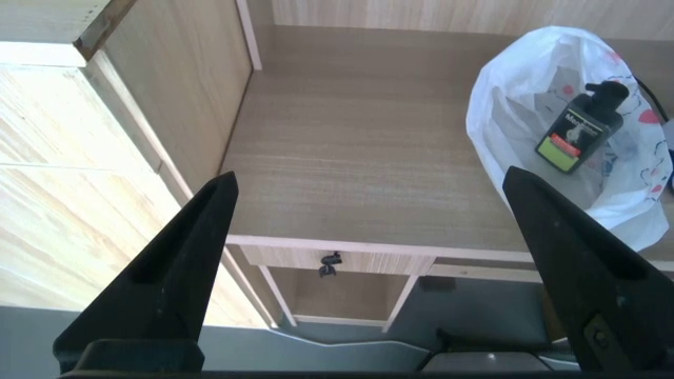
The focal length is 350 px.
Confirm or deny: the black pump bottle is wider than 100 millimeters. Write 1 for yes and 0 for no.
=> 0
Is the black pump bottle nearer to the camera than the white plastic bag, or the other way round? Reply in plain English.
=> That's the black pump bottle.
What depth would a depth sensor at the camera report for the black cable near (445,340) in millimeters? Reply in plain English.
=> The camera is 1046 millimeters from the black cable near (445,340).
